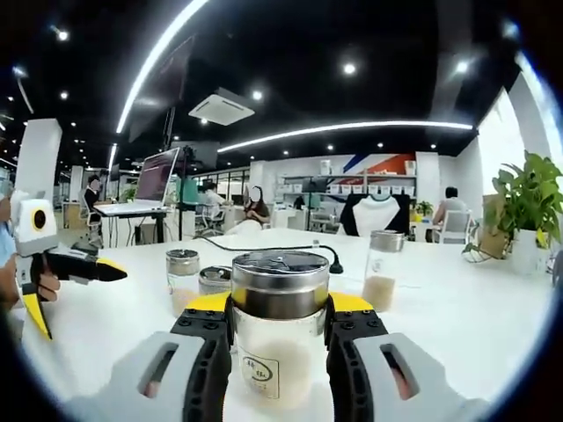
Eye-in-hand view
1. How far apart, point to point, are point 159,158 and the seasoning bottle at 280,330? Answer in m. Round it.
about 0.9 m
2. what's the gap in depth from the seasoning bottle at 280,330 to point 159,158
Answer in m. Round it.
about 0.6 m
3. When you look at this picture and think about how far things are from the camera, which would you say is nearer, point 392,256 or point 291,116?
point 392,256
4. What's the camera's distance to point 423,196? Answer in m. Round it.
about 3.6 m
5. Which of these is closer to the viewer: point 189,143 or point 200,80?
point 189,143
